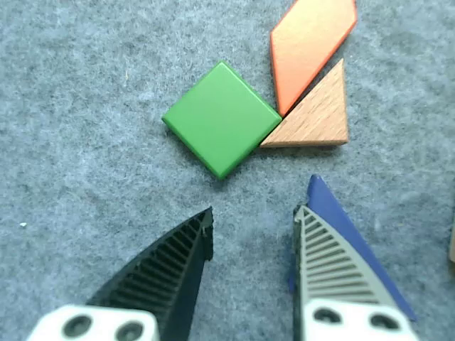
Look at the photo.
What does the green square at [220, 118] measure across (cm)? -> 3.4 cm
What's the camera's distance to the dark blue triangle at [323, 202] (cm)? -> 12.4 cm
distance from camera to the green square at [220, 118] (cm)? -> 12.8 cm
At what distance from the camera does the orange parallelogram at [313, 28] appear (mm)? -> 130 mm
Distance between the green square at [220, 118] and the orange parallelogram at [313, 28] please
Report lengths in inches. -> 2.1 in
